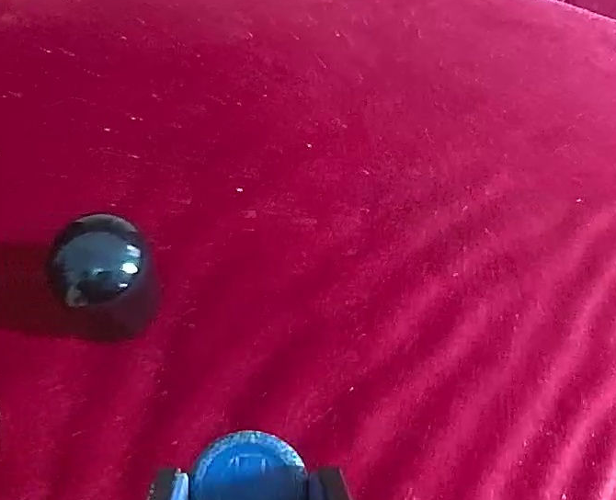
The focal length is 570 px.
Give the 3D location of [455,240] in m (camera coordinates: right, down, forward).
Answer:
(0.063, -0.005, 0.238)

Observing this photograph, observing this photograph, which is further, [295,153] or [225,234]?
[295,153]

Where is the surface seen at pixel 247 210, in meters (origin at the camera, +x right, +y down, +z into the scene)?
(-0.025, -0.017, 0.233)

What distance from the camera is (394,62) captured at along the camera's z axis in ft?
0.952

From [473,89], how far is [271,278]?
6.29 inches

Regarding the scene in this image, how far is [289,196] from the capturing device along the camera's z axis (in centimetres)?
23.9

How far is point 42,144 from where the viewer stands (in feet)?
0.783

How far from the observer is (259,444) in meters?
0.117

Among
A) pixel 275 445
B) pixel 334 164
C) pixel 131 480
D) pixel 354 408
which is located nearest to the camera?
pixel 275 445

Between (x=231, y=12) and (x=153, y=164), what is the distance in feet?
0.383

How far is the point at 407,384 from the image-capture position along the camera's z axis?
205 mm

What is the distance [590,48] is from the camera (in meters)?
0.335

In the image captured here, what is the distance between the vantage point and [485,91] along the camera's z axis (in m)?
0.289

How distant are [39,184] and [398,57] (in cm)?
19.3

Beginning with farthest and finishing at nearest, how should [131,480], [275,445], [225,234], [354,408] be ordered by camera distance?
[225,234] > [354,408] > [131,480] > [275,445]

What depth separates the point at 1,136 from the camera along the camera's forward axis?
0.784ft

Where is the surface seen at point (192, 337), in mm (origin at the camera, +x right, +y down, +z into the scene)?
(-43, 32, 203)

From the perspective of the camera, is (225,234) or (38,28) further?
(38,28)

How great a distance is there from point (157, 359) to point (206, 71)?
0.492 ft

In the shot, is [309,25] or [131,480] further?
[309,25]

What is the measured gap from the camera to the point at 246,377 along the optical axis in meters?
0.199

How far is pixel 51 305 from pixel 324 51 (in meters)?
0.188

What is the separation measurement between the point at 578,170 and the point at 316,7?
0.169 m
